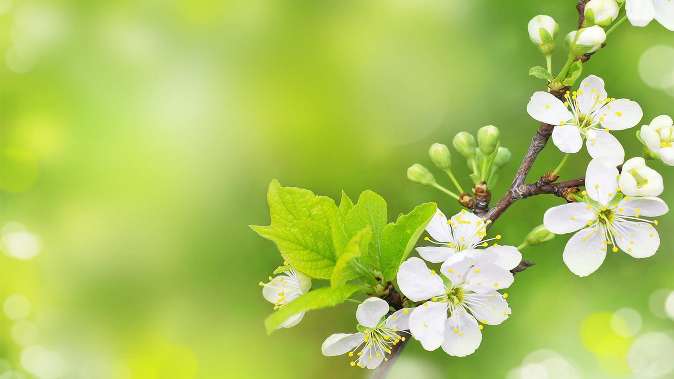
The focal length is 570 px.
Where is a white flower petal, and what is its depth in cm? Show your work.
Position in the image: (567, 218)
Edge pixels: (543, 223), (594, 212)
Span in pixels = sqrt((594 - 543)**2 + (223 - 212)**2) = 52 px
True span ~ 1.1 cm
Distance = focal length * true span / span in pixels = 570 * 1.1 / 52 = 12.1 cm
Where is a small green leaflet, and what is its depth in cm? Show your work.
Position in the image: (310, 303)
Edge pixels: (264, 321), (356, 284)
Span in pixels = sqrt((356 - 264)**2 + (321 - 284)**2) = 99 px
True span ~ 1.9 cm
Distance = focal length * true span / span in pixels = 570 * 1.9 / 99 = 10.9 cm
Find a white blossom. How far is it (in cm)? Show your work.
Position in the image: (605, 220)
Edge pixels: (551, 231), (662, 200)
Span in pixels = sqrt((662 - 551)**2 + (231 - 200)**2) = 115 px
True span ~ 2.5 cm
Distance = focal length * true span / span in pixels = 570 * 2.5 / 115 = 12.4 cm
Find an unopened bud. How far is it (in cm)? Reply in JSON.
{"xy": [585, 40], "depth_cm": 11.9}
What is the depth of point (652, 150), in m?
0.13
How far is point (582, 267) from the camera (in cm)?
12.8
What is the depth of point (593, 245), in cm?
12.9
